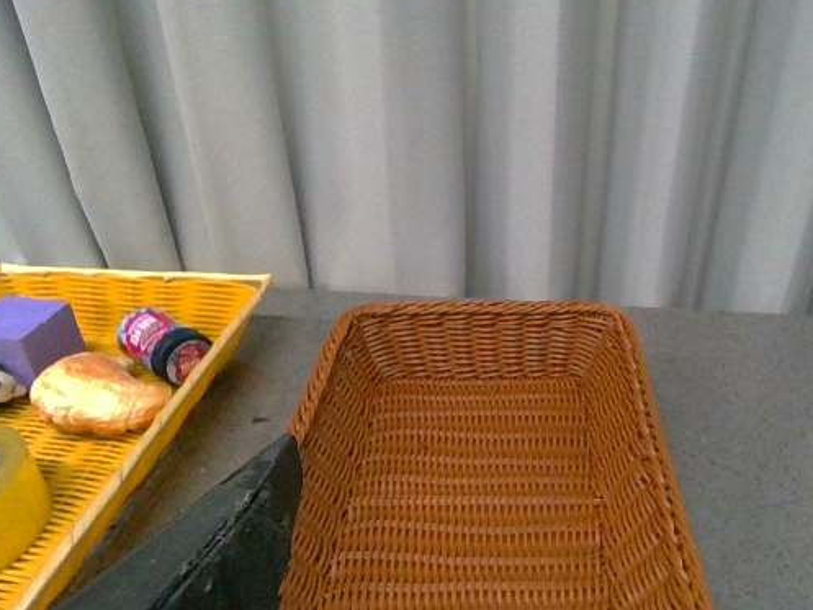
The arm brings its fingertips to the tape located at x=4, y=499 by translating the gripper 315 millimeters left, 232 millimeters down and 206 millimeters forward.
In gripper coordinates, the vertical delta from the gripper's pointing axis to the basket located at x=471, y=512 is 266 millimeters down.
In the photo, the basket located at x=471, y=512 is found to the left of the gripper.
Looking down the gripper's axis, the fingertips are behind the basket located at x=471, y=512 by 229 millimeters.
